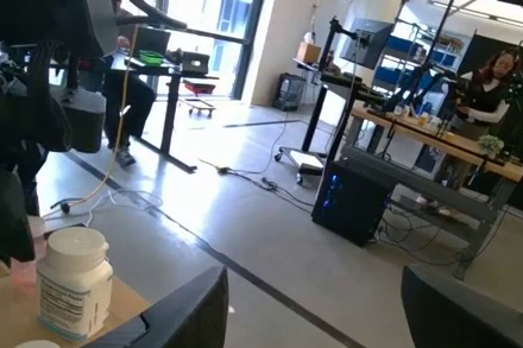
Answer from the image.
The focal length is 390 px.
Q1. Along whichever side is longest, how long is the white bottle seen at (75, 271) (mm)?
A1. 90 mm.

Q2. The white bottle seen at (75, 271) is how far from the camera (mm)?
A2. 283 mm or so.

